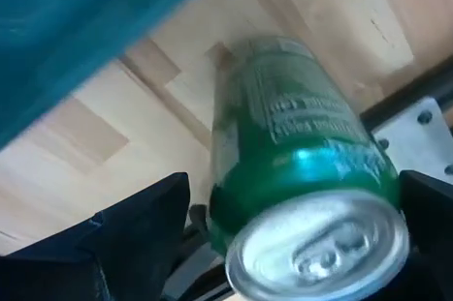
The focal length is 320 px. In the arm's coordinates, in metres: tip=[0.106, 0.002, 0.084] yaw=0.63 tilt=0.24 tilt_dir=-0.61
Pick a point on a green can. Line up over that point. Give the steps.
Green can: pixel (297, 156)
Spot straight below the gripper: (301, 187)
Offset right in the image ≈ -0.004 m
Offset up in the image ≈ 0.023 m
Image right, in the arm's axes = (cos(yaw), sin(yaw)) = (cos(0.63), sin(0.63)) = (0.808, 0.589)
Image up, in the arm's axes = (-sin(yaw), cos(yaw)) = (-0.589, 0.808)
Move = offset right × image right + offset up × image up = -0.004 × (0.808, 0.589) + 0.023 × (-0.589, 0.808) = (-0.017, 0.016) m
Target = tip + move = (0.106, 0.002) + (-0.017, 0.016) = (0.089, 0.018) m
Length of the move = √((-0.017)² + 0.016²) = 0.023 m
Already lined up (within 0.02 m)? 0.023 ≥ 0.02, so no
